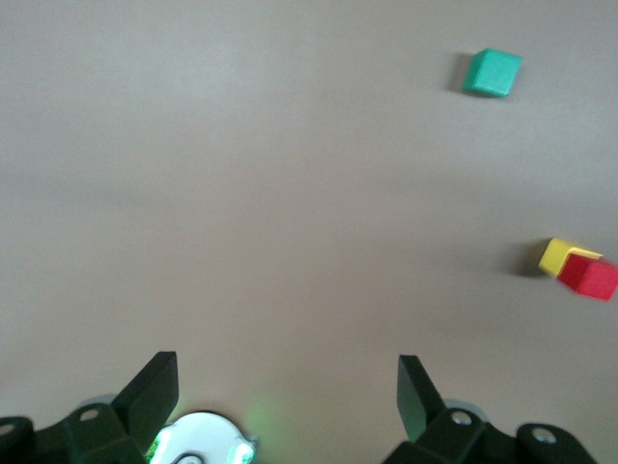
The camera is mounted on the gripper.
Is the surface at (503, 40) nearer than 24 centimetres to the camera or not? (yes/no)
No.
What's the camera depth reading for the surface at (5, 265)? A rough figure will do. Spell it out.
Sixty-six centimetres.
Distance of the surface at (140, 86) from the lens? A rough figure will do. Spell it out.
Fifty-six centimetres.
How much distance separates the camera from the surface at (572, 78)? A rough figure will do. Spell it out.
Fifty-three centimetres.
What distance is the surface at (433, 447) from the camera at? A rough figure will do. Spell it out.
Nine centimetres.
Estimate the camera's range to the surface at (79, 232). A rough figure will do. Spell it out.
Sixty-four centimetres.
